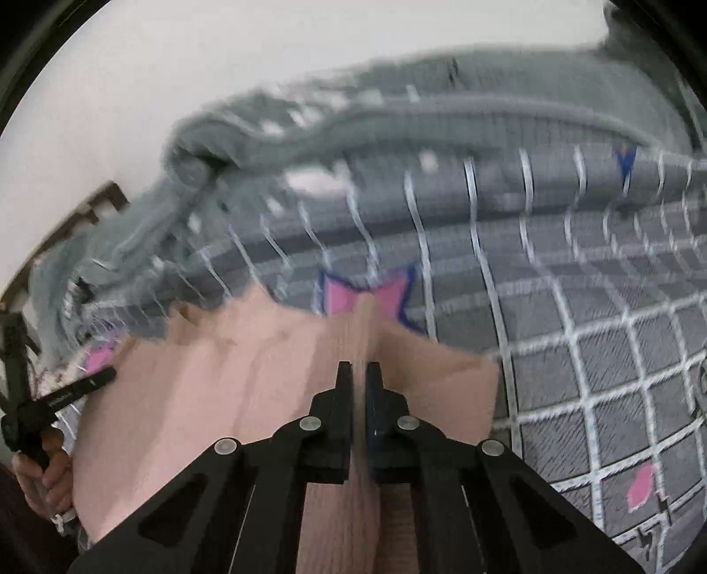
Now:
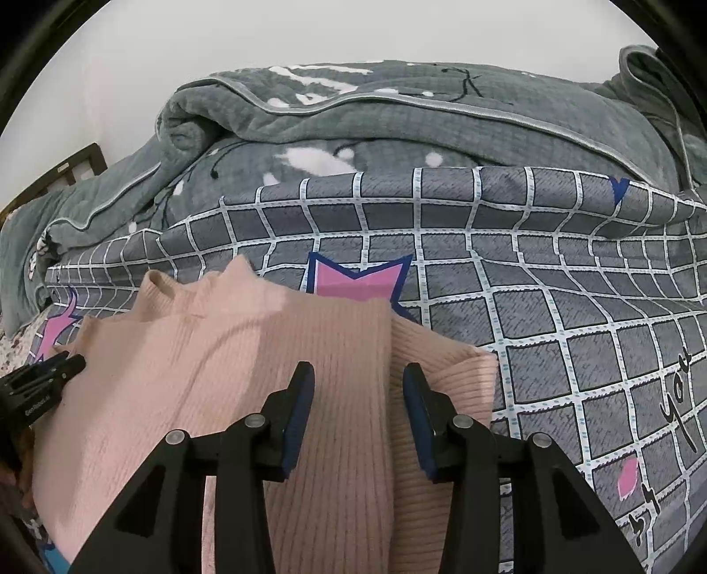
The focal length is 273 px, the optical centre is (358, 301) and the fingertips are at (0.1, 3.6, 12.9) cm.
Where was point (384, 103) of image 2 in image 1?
[371, 115]
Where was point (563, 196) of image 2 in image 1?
[565, 176]
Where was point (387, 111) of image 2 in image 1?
[374, 122]
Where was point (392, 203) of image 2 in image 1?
[388, 211]
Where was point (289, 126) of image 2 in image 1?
[284, 150]
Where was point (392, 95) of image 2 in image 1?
[378, 107]
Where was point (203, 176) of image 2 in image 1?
[211, 207]
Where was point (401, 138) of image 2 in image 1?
[392, 144]
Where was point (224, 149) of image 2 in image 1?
[227, 181]
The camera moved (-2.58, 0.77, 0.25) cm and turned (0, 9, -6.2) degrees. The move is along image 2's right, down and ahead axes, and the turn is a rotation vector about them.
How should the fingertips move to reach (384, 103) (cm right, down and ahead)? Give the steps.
Same point in image 1: (371, 115)
Lens distortion: large, but it mostly cancels out here
Without the rotation = (371, 115) rotated by (0, -9, 6.2) degrees = (348, 115)
Shift in x = 348 - 384 = -36 px
Pixels from centre = 348 - 358 = -10 px
Depth = (focal length × move right - pixels from centre × move ahead) / shift = (273 × (-2.58) - (-10) × 0.25) / (-36) = (-704.34 - (-2.5)) / (-36) = -701.84 / (-36) = 19.5 cm
Right of the camera ≈ 2.3 cm
Down from the camera ≈ -17.6 cm
Offset = (right, down, depth) - fingertips = (2.3, -17.6, 19.5) - (0.1, 3.6, 12.9) = (2.2, -21.2, 6.6) cm
Between the fingers? no
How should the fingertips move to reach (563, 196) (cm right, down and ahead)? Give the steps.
Same point in image 1: (565, 176)
Lens distortion: large, but it mostly cancels out here
Without the rotation = (565, 176) rotated by (0, -9, 6.2) degrees = (515, 207)
Shift in x = 515 - 563 = -48 px
Pixels from centre = 515 - 358 = 157 px
Depth = (focal length × move right - pixels from centre × move ahead) / shift = (273 × (-2.58) - 157 × 0.25) / (-48) = (-704.34 - 39.25) / (-48) = -743.59 / (-48) = 15.5 cm
Right of the camera ≈ 15.8 cm
Down from the camera ≈ -8.1 cm
Offset = (right, down, depth) - fingertips = (15.8, -8.1, 15.5) - (0.1, 3.6, 12.9) = (15.7, -11.7, 2.6) cm
Between the fingers? no
